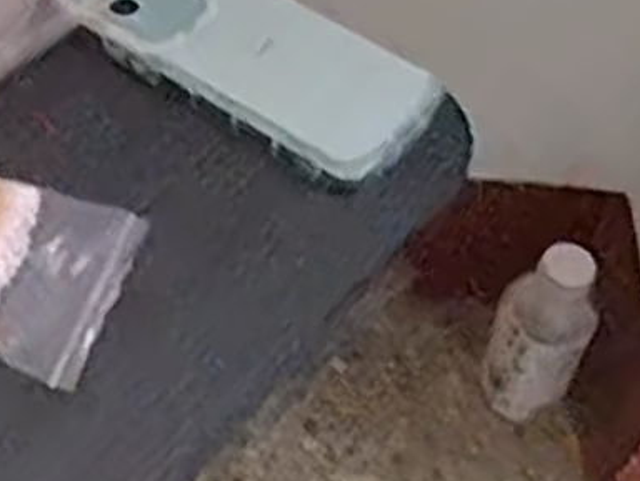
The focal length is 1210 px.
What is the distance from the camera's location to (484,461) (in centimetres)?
98.2

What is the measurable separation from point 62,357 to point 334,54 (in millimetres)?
181

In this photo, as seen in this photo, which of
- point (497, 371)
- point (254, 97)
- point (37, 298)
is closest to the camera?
point (37, 298)

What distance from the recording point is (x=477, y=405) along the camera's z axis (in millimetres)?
1001

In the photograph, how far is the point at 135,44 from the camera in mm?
506

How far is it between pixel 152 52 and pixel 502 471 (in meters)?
0.584

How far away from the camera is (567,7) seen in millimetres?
707

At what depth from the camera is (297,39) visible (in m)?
0.518

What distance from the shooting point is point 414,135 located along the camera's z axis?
1.642ft

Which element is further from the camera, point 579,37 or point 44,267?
point 579,37

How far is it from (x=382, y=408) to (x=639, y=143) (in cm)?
34.4

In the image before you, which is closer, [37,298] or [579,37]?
[37,298]

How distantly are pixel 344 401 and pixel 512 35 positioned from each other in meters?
0.368

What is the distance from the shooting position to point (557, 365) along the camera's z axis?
92.6 centimetres

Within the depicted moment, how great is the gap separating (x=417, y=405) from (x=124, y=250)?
0.590 m

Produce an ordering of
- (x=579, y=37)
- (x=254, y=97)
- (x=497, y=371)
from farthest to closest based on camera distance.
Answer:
1. (x=497, y=371)
2. (x=579, y=37)
3. (x=254, y=97)

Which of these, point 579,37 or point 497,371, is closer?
point 579,37

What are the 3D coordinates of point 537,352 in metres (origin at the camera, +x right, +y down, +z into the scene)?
(0.163, 0.083, 0.923)

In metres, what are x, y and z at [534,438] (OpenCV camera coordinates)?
(0.171, 0.158, 0.990)

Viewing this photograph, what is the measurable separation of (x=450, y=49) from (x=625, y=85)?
0.120 m

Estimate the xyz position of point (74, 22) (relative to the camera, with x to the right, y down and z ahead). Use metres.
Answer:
(-0.105, -0.093, 0.510)

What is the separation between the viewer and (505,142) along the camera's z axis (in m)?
0.825

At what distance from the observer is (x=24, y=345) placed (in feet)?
1.361
